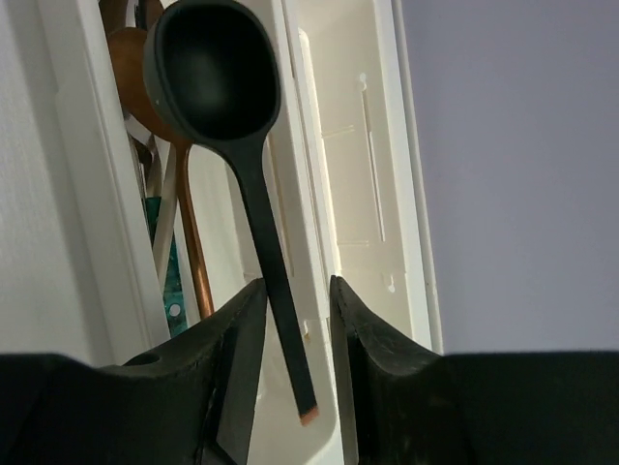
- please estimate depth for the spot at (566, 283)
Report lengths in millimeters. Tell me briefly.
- The camera is 395 mm from the spot at (566, 283).
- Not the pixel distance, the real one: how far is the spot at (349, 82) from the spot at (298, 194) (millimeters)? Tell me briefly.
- Around 122 mm, point to point.
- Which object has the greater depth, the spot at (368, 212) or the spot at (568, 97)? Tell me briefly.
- The spot at (568, 97) lies farther out.
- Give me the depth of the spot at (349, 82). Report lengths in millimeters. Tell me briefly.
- Looks like 274 mm.
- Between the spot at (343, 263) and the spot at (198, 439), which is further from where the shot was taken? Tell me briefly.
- I think the spot at (343, 263).
